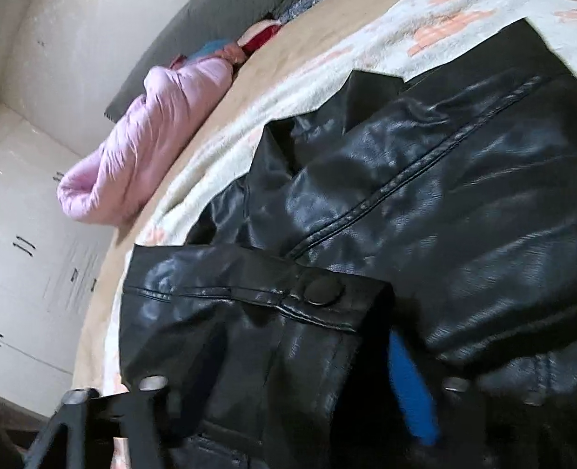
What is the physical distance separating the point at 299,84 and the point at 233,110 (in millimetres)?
359

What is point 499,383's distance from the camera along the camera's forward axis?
0.273 ft

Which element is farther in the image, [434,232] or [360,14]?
[360,14]

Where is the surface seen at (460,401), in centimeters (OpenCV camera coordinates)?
(4.8, 4.7, 5.9)

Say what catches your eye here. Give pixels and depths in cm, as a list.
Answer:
- buttoned sleeve cuff (260, 313): 14.4 cm

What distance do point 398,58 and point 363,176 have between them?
22.7cm

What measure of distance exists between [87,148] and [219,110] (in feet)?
7.020

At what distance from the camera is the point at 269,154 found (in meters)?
0.297

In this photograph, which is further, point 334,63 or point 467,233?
point 334,63

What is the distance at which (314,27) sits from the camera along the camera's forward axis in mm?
747

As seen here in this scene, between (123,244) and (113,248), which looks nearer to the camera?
(123,244)

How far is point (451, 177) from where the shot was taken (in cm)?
13.7

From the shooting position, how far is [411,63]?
26.0 cm

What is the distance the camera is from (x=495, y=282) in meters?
0.097

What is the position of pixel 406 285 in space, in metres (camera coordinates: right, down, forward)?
(0.060, 0.026, 0.135)

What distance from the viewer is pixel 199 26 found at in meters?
1.438

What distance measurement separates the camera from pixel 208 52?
1.147 m

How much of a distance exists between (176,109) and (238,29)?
3.280ft
